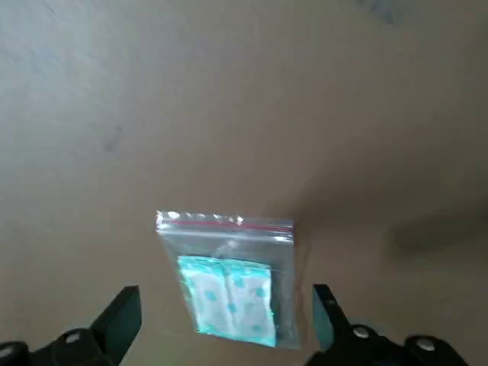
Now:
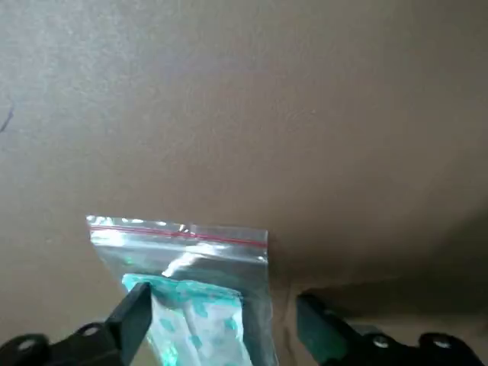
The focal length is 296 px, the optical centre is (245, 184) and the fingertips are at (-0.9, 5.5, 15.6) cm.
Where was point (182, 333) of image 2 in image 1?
[222, 301]
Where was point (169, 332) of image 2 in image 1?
[211, 301]
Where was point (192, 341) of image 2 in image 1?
[229, 307]
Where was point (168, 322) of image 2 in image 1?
[211, 293]
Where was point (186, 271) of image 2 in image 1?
[230, 252]
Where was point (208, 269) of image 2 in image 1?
[246, 250]
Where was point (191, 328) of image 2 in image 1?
[229, 296]
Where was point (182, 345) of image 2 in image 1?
[220, 311]
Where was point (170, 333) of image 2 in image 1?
[212, 302]
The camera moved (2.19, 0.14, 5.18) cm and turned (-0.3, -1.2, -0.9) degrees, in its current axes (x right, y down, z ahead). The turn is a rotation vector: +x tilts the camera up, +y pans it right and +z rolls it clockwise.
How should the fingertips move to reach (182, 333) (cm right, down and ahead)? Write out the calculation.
In image 1: (222, 301)
Lens distortion: small
Without the rotation = (222, 301) rotated by (0.3, 1.2, 0.9) degrees = (226, 299)
Shift in x = 226 - 182 = 44 px
Pixels from centre = 226 - 245 = -19 px
Depth = (focal length * move right - pixels from centre * move ahead) / shift = (296 * 2.19 - (-19) * 5.18) / 44 = (648.24 - (-98.42)) / 44 = 746.66 / 44 = 17.0 cm
Right of the camera = (x - centre x) * depth / focal length = (182 - 245) * 17.0 / 296 = -3.6 cm
Down from the camera = (y - centre y) * depth / focal length = (333 - 184) * 17.0 / 296 = 8.6 cm
Offset = (right, down, depth) - fingertips = (-3.6, 8.6, 17.0) - (-0.9, 5.5, 15.6) = (-2.7, 3.1, 1.4) cm
If I closed now, would that point be between the fingertips? no
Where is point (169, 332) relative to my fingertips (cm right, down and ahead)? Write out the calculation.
In image 1: (211, 301)
Lens distortion: small
Without the rotation = (211, 301) rotated by (0.3, 1.2, 0.9) degrees = (216, 298)
Shift in x = 216 - 169 = 47 px
Pixels from centre = 216 - 245 = -29 px
Depth = (focal length * move right - pixels from centre * move ahead) / shift = (296 * 2.19 - (-29) * 5.18) / 47 = (648.24 - (-150.22)) / 47 = 798.46 / 47 = 17.0 cm
Right of the camera = (x - centre x) * depth / focal length = (169 - 245) * 17.0 / 296 = -4.4 cm
Down from the camera = (y - centre y) * depth / focal length = (332 - 184) * 17.0 / 296 = 8.5 cm
Offset = (right, down, depth) - fingertips = (-4.4, 8.5, 17.0) - (-0.9, 5.5, 15.6) = (-3.5, 3.0, 1.4) cm
If I closed now, would that point be between the fingertips? no
